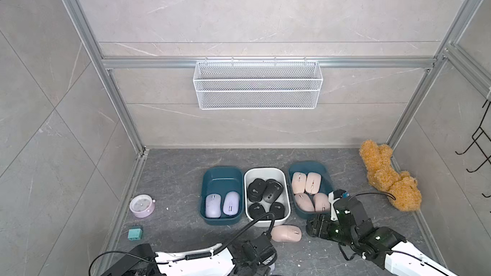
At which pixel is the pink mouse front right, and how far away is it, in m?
(302, 200), 1.004 m
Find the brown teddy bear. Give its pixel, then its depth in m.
(403, 190), 0.964 m
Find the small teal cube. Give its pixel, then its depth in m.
(133, 234), 0.935 m
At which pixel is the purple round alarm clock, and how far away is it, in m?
(142, 206), 1.004 m
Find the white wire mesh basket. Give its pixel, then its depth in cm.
(220, 88), 90.2 cm
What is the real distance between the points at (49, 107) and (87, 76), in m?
0.212
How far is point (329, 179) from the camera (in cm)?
109.3
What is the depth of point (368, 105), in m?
1.096
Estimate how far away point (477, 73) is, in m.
0.762
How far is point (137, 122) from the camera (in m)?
1.166
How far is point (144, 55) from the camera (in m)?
0.932
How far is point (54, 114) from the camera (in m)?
0.740
